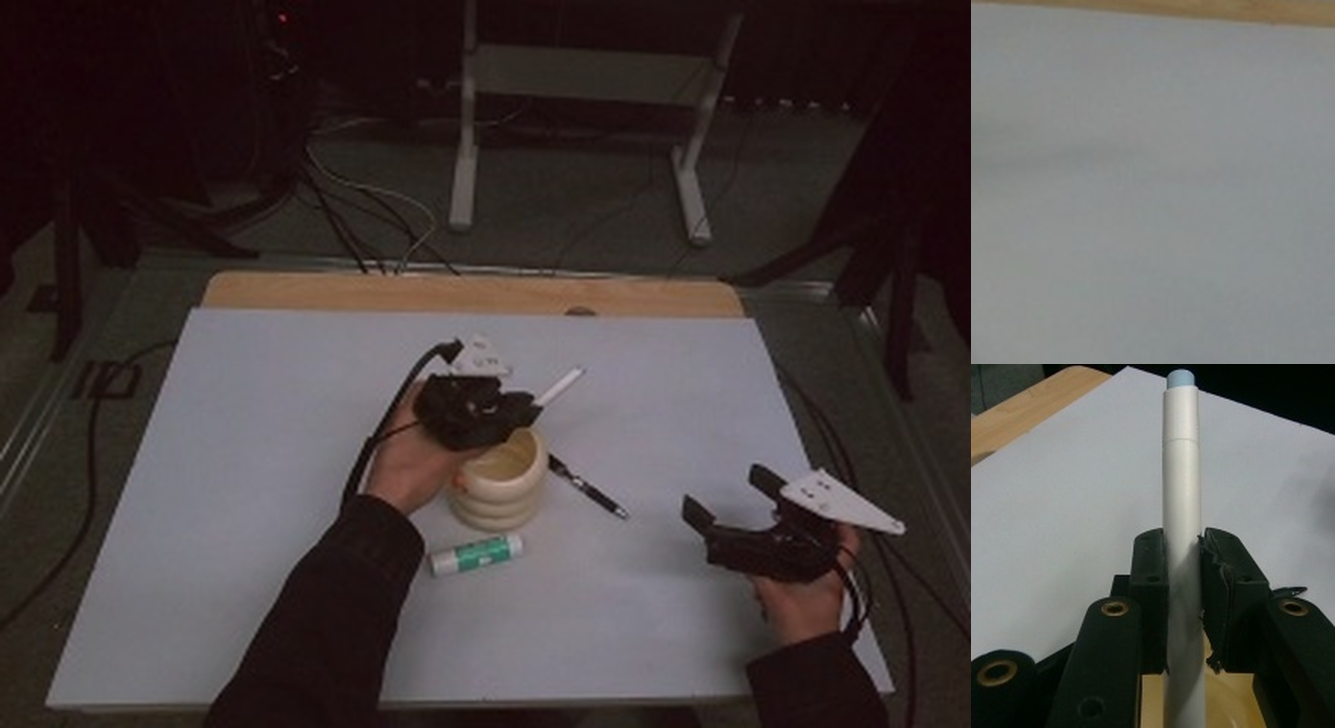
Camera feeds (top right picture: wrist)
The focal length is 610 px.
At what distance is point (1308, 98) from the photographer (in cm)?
32.5

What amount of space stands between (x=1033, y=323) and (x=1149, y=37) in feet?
0.777

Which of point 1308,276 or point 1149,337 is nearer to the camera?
point 1149,337

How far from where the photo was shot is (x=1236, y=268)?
0.230m

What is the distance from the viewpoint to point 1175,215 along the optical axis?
0.255 metres

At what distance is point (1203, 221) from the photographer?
0.824ft

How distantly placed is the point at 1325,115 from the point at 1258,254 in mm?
106

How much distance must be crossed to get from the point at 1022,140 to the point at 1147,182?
7.3 centimetres

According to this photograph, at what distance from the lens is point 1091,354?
0.199m

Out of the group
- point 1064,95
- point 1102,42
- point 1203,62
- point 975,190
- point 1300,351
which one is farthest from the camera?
point 1102,42

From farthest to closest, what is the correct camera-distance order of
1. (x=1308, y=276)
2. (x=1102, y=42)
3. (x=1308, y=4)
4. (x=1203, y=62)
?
(x=1308, y=4), (x=1102, y=42), (x=1203, y=62), (x=1308, y=276)

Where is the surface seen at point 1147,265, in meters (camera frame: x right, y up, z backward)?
(-0.003, -0.032, -0.231)

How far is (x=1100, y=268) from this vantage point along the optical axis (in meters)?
0.231

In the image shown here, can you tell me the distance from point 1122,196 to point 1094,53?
14.4 centimetres

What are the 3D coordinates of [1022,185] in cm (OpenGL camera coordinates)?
(-6.0, -0.1, -27.4)

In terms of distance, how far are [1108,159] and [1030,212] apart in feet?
0.162

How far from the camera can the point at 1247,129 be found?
30.5 cm

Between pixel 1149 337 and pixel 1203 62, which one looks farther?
pixel 1203 62

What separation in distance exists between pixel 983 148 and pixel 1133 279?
119 millimetres

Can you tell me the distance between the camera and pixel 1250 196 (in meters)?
0.263

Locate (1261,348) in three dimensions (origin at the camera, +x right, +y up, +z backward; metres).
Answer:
(0.034, -0.054, -0.201)

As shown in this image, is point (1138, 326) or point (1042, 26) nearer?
point (1138, 326)

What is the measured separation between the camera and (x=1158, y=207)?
0.851 ft
